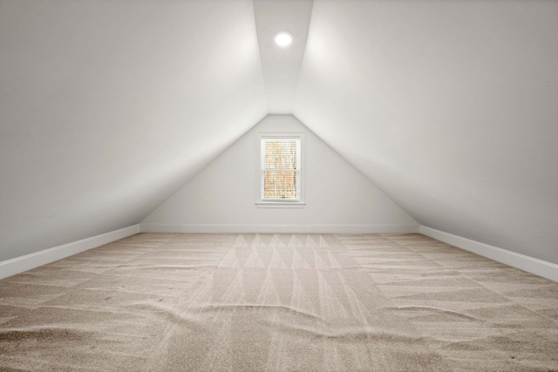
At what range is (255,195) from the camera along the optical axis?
568 cm

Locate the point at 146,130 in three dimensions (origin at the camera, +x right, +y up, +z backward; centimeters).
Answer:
(-129, 54, -269)

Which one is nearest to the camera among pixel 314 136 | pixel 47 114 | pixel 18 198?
pixel 47 114

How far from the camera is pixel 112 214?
4.02m

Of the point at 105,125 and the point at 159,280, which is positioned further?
the point at 159,280

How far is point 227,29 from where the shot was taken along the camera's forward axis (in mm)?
2260

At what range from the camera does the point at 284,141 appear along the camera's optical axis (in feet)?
19.3

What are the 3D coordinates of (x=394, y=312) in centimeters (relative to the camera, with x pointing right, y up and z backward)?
(87, -95, -208)

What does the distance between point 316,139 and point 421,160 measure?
284 centimetres

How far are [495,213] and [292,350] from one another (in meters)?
2.58

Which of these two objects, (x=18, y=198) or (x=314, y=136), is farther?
(x=314, y=136)

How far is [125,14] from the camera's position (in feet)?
4.96

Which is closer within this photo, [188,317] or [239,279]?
[188,317]

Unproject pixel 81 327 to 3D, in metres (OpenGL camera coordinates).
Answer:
(-1.31, -0.93, -1.83)

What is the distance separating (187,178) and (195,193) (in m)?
0.49

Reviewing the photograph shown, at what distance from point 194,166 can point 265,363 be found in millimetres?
4022

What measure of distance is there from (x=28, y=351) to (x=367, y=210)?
5242mm

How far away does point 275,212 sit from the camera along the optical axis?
568 centimetres

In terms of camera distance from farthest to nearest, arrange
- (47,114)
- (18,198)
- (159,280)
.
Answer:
(159,280) → (18,198) → (47,114)

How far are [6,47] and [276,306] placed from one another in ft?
7.11

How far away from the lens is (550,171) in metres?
1.85

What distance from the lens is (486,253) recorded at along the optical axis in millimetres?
3764

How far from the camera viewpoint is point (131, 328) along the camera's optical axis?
71.4 inches
